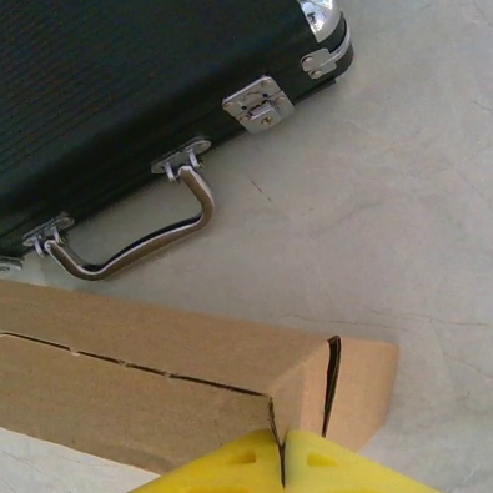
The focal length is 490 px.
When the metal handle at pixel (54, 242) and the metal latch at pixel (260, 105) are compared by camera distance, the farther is the metal handle.
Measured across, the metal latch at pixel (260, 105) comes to 1 in.
